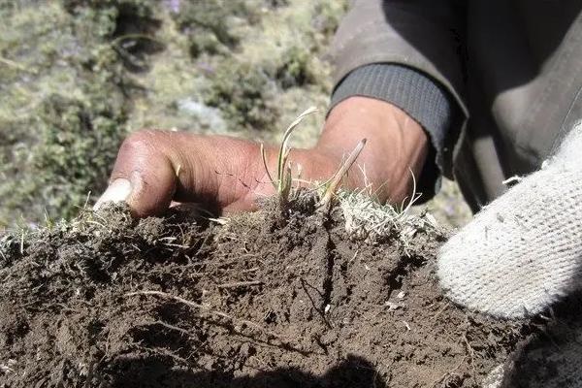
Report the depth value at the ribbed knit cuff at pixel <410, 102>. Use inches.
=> About 19.1in.
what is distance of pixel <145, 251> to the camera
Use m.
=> 0.359m or so.
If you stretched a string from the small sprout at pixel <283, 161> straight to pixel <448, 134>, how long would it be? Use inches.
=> roughly 7.0in
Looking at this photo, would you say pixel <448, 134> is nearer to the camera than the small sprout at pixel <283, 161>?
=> no
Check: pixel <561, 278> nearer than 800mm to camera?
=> yes
